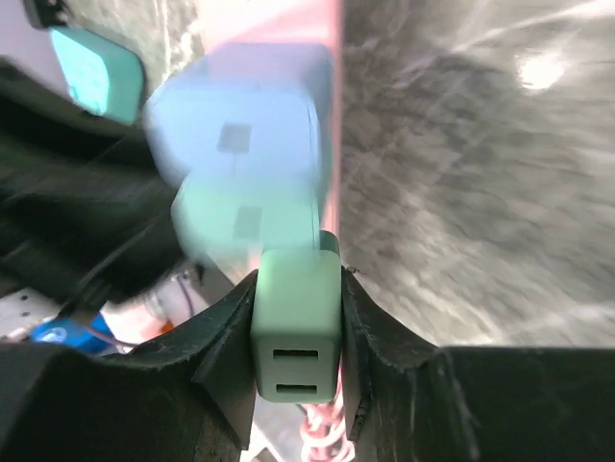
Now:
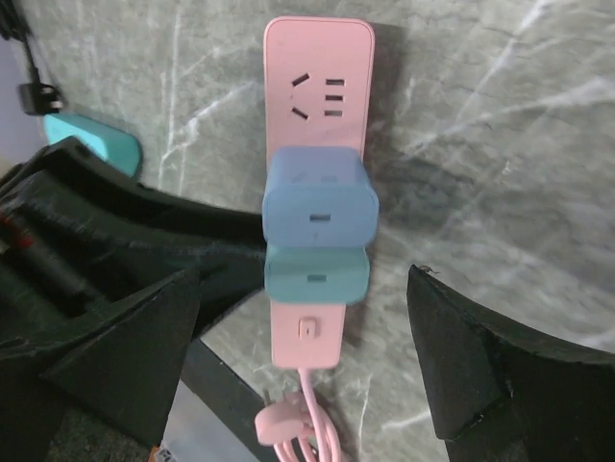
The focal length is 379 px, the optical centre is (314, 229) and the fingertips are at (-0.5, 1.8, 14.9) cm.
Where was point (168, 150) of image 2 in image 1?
[168, 71]
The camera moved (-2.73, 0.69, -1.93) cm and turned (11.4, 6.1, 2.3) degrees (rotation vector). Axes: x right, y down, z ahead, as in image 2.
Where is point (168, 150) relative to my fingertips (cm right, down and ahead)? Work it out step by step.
Same point in image 1: (168, 71)
Lens distortion: small
With the camera's turn undone = (168, 71) rotated by (-11.4, -6.1, -2.3) degrees = (125, 155)
Parallax in x = 125 - 168 = -43 px
Pixels from centre = 125 - 314 = -189 px
Depth = (focal length × move right - pixels from centre × move ahead) / parallax = (379 × (-2.73) - (-189) × (-1.93)) / (-43) = (-1034.67 - 364.77) / (-43) = -1399.44 / (-43) = 32.5 cm
Right of the camera = (x - centre x) × depth / focal length = (168 - 314) × 32.5 / 379 = -12.5 cm
Down from the camera = (y - centre y) × depth / focal length = (150 - 229) × 32.5 / 379 = -6.8 cm
Offset = (right, down, depth) - fingertips = (-12.5, -6.8, 32.5) - (-0.5, 1.8, 14.9) = (-12.0, -8.6, 17.6) cm
Between the fingers? no
